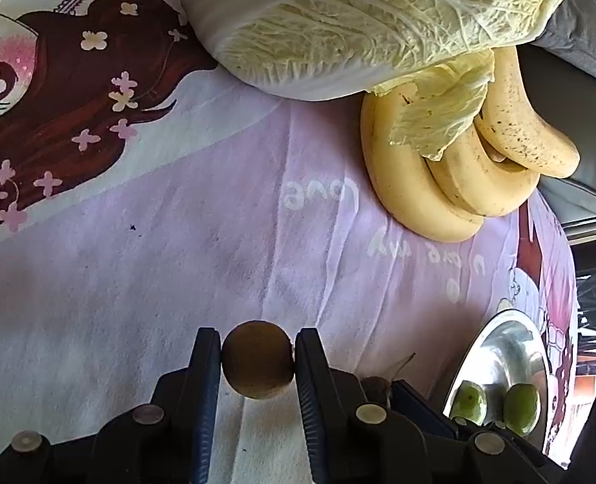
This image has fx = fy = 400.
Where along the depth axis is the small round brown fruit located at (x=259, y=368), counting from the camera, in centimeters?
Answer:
Approx. 11.9cm.
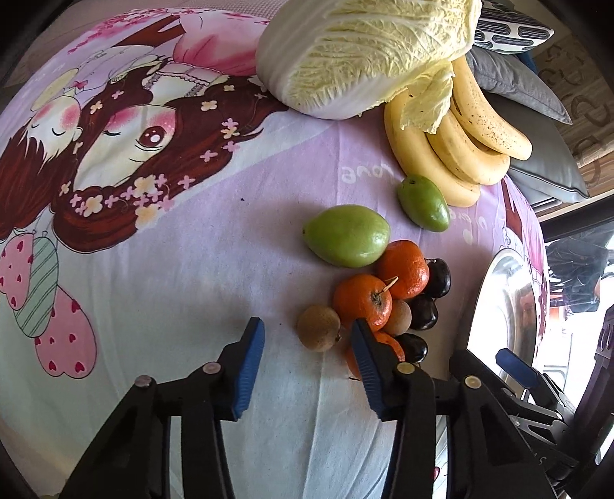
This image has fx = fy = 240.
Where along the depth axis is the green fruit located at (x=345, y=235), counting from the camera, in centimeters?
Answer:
Approx. 12.9cm.
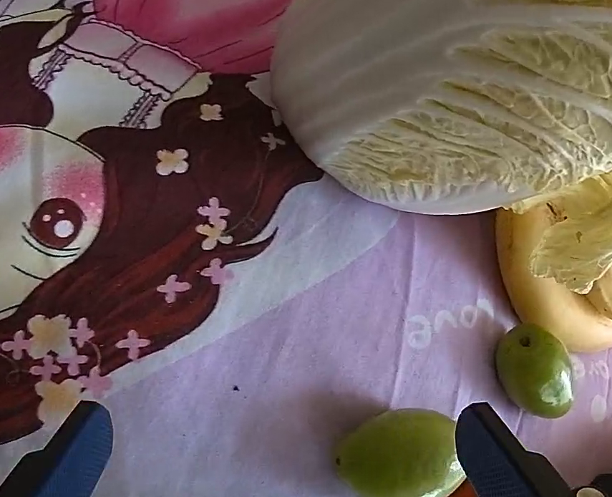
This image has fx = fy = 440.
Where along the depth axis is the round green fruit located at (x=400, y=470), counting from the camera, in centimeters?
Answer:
Approx. 13.5cm.
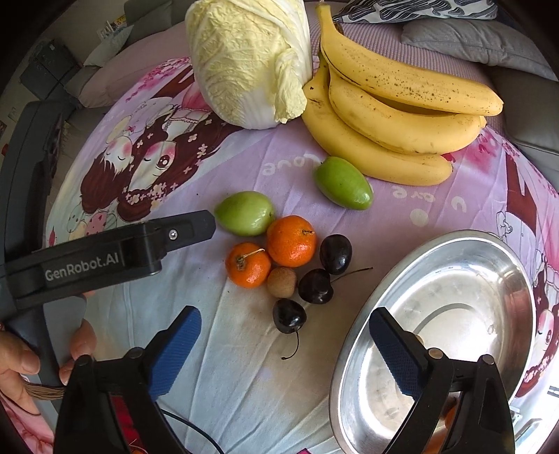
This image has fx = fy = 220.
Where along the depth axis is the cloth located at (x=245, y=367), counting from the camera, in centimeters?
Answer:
Approx. 16.6cm.
